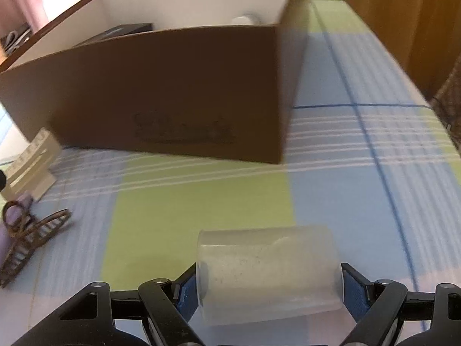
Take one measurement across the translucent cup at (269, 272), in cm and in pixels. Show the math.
Actual size ≈ 4.4 cm
Edges: (267, 228), (272, 320)
Size in pixels = √((272 - 267)² + (320 - 228)²) = 92 px
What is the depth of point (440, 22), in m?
0.592
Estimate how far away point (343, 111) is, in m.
0.266
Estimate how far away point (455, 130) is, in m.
0.685
